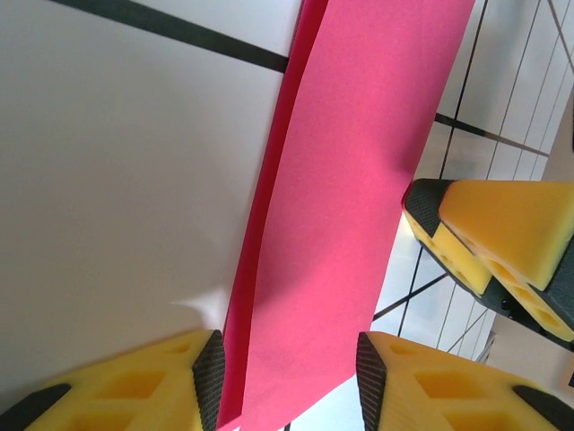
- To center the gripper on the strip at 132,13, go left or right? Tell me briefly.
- The strip at 132,13 lies to the gripper's left.
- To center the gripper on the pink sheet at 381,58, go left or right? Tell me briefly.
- The pink sheet at 381,58 lies to the gripper's right.
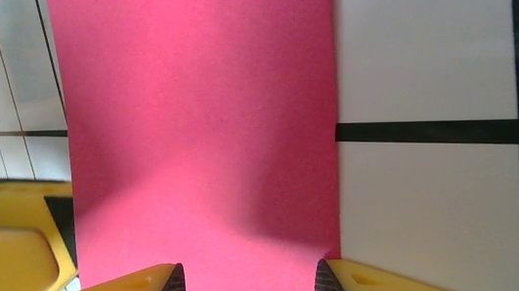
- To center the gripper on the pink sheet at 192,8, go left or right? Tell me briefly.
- The pink sheet lies to the gripper's left.
